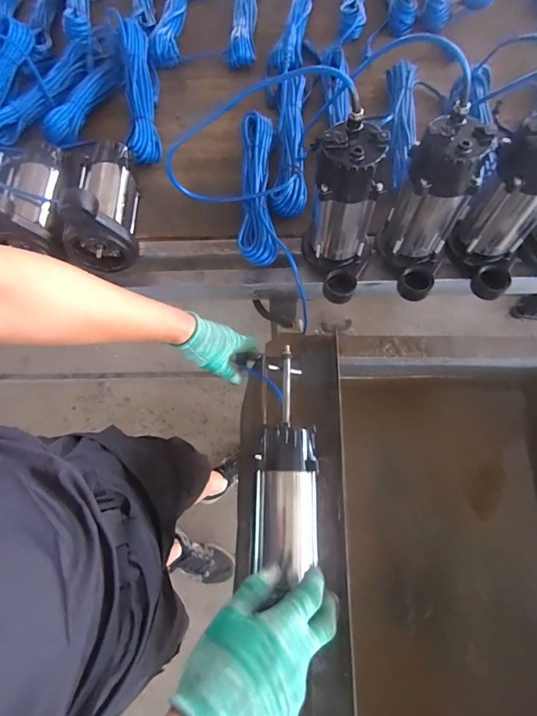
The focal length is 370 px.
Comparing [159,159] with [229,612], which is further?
[159,159]

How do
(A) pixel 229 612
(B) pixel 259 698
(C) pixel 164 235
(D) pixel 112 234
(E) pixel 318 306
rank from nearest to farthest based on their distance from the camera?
(B) pixel 259 698, (A) pixel 229 612, (D) pixel 112 234, (C) pixel 164 235, (E) pixel 318 306

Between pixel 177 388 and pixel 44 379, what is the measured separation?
45.3cm

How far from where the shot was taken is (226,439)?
1358mm

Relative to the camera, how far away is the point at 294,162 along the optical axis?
2.377ft

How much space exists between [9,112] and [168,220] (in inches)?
17.25

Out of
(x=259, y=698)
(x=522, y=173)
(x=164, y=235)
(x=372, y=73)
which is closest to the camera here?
(x=259, y=698)

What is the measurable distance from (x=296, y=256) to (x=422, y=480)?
510 millimetres

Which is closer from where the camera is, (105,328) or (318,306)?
(105,328)

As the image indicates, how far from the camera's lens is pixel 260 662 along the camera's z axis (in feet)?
0.985

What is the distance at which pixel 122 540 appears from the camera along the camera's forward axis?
38.6 centimetres

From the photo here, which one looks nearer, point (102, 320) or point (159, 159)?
point (102, 320)

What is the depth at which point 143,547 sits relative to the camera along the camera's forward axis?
42.3 centimetres

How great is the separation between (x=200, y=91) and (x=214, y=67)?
0.081m

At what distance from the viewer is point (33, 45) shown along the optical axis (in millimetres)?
851

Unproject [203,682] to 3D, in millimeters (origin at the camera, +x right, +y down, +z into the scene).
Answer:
(-51, 254, 291)

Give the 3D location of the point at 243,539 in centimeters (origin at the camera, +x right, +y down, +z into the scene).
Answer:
(-3.5, 25.3, 51.7)

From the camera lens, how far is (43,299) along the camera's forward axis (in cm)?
36.7

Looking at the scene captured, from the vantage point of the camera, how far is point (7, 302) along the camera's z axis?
1.127 feet

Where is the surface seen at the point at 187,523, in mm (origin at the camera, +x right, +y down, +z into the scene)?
(-282, 576, 1291)

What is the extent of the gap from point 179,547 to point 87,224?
37.05 inches

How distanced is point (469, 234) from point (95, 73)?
864 mm

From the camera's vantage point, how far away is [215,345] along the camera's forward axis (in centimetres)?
54.0
